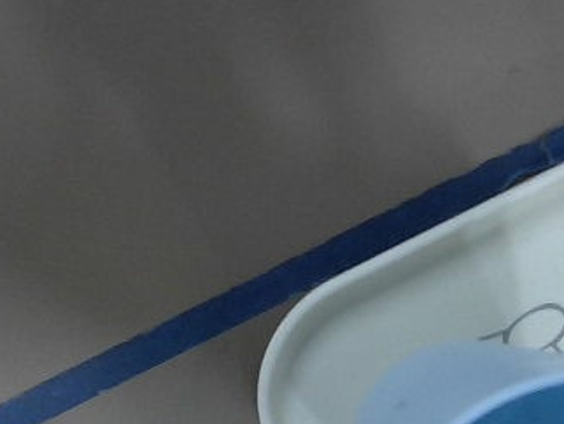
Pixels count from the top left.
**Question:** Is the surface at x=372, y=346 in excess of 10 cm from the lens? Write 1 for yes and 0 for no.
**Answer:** 1

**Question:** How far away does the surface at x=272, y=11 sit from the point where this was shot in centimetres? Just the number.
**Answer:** 20.9

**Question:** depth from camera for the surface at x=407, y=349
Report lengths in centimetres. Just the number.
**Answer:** 21.7

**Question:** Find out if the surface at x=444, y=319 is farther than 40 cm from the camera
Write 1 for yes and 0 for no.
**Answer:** 0

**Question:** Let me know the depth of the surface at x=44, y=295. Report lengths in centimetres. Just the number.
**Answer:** 21.3

